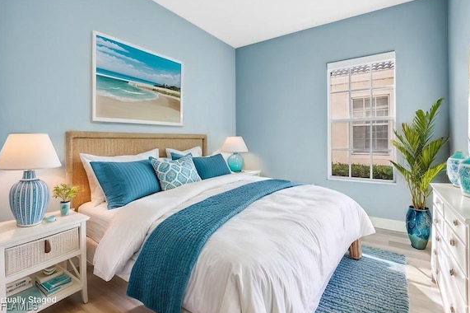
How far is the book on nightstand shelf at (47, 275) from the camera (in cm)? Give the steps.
Opposite edges: (34, 279), (62, 268)
True size ≈ 22.0 cm
Apparent size = √((62 - 34)² + (279 - 268)²) = 30 px
Focal length ≈ 240 px
Depth = focal length · true size / apparent size = 240 · 22.0 / 30 = 176.0 cm
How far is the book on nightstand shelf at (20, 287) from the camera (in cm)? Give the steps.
Opposite edges: (6, 291), (32, 280)
True size ≈ 19.9 cm
Apparent size = √((32 - 6)² + (291 - 280)²) = 28 px
Depth = focal length · true size / apparent size = 240 · 19.9 / 28 = 170.6 cm
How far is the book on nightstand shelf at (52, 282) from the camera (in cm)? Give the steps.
Opposite edges: (40, 289), (72, 278)
True size ≈ 23.9 cm
Apparent size = √((72 - 40)² + (289 - 278)²) = 34 px
Depth = focal length · true size / apparent size = 240 · 23.9 / 34 = 168.7 cm
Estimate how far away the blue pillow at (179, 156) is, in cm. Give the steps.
Opposite edges: (170, 156), (188, 154)
True size ≈ 21.8 cm
Apparent size = √((188 - 170)² + (156 - 154)²) = 18 px
Depth = focal length · true size / apparent size = 240 · 21.8 / 18 = 290.7 cm
